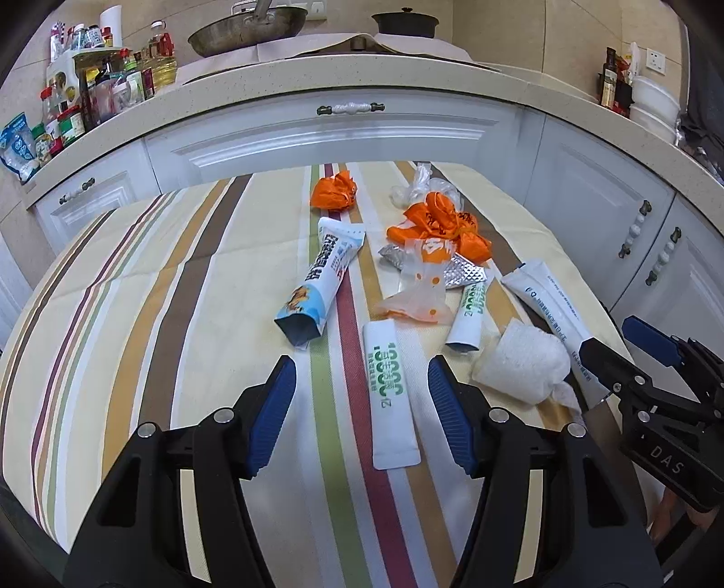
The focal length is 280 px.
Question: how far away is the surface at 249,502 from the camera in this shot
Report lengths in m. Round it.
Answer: around 0.10 meters

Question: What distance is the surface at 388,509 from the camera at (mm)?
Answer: around 104 millimeters

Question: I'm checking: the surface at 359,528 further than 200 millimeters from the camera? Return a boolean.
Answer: false

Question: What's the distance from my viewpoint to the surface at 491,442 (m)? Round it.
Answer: around 0.07 meters

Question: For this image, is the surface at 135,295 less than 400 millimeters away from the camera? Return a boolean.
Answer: true

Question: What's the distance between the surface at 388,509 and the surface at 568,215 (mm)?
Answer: around 613 millimeters

